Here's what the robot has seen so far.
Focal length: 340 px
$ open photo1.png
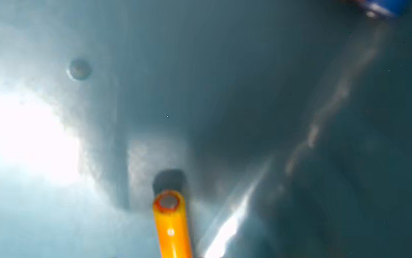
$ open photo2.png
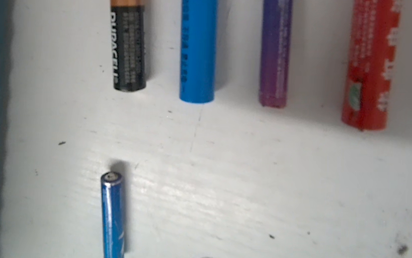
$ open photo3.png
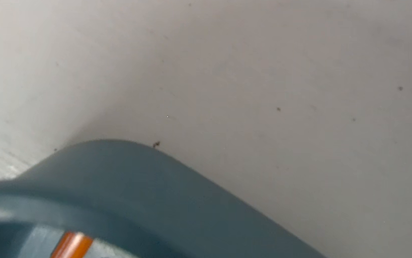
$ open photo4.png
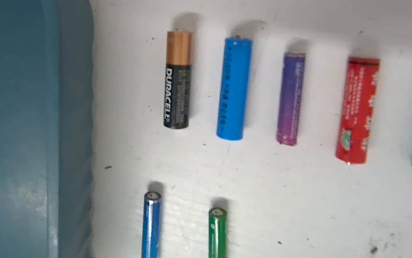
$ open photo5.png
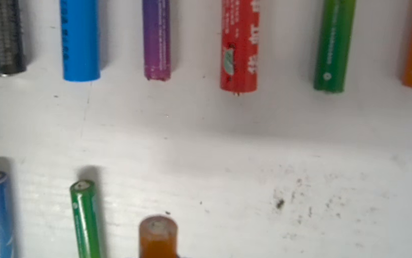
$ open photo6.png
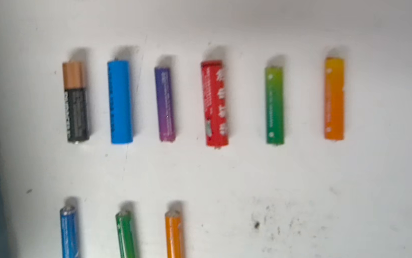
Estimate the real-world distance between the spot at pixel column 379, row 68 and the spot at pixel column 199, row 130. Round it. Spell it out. eleven centimetres
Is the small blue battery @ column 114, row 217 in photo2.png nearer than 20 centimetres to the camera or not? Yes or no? yes
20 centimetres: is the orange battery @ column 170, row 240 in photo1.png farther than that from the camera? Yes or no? no
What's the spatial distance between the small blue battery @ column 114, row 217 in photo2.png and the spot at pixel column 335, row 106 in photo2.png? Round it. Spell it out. ten centimetres
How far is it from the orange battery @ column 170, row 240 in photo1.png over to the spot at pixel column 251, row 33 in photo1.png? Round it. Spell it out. seven centimetres
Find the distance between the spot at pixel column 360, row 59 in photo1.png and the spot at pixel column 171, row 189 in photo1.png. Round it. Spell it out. six centimetres
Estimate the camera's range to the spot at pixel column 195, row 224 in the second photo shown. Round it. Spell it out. sixteen centimetres
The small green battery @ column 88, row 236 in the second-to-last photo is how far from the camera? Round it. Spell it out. fourteen centimetres
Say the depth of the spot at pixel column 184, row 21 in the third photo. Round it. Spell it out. eleven centimetres
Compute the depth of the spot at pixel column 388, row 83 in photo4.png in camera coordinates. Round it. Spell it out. eighteen centimetres
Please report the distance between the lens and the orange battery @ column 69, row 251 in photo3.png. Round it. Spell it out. twelve centimetres
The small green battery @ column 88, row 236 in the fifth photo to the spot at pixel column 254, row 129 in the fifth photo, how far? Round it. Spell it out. eight centimetres
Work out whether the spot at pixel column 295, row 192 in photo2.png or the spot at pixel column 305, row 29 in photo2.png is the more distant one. the spot at pixel column 295, row 192 in photo2.png
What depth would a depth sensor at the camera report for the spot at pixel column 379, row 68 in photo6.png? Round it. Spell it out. twenty-one centimetres
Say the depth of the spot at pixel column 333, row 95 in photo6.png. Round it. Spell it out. twenty centimetres
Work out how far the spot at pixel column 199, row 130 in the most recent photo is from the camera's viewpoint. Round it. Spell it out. twenty-one centimetres
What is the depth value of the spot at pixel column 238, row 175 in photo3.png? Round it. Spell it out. twelve centimetres
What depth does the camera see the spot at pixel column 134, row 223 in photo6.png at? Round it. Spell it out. twenty-two centimetres
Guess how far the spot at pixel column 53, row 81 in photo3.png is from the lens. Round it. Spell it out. eleven centimetres
